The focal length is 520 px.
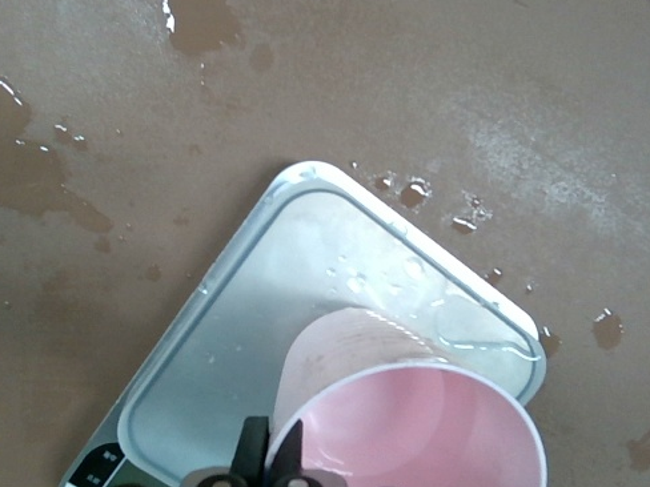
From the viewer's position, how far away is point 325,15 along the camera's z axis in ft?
0.743

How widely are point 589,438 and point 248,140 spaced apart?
23.3cm

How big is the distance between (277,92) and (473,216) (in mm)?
107

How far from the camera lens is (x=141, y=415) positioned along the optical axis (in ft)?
0.730

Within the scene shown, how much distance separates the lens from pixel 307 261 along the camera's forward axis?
8.73 inches

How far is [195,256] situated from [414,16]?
0.144 metres

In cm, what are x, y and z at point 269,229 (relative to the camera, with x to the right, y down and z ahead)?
(-2.3, -0.6, 21.8)

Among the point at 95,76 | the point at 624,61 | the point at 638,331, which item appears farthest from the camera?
the point at 638,331

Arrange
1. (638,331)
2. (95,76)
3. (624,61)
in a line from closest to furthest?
(95,76) < (624,61) < (638,331)

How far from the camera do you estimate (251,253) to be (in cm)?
22.0

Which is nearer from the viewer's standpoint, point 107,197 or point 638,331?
point 107,197

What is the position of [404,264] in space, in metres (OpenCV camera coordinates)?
(0.034, 0.009, 0.224)

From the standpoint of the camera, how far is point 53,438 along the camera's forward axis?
0.782 feet

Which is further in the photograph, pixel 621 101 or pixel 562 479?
pixel 562 479

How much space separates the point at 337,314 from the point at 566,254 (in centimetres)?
12.0

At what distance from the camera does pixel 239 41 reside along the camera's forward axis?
0.224 meters

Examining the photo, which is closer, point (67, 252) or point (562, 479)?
point (67, 252)

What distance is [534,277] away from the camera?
0.255 m

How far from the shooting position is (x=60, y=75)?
0.217 metres

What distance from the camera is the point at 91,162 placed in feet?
0.733

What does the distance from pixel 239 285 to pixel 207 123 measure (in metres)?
0.072

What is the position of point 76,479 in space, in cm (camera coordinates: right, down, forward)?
(-11.2, 10.7, 22.2)

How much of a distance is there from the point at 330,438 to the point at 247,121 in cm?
14.2
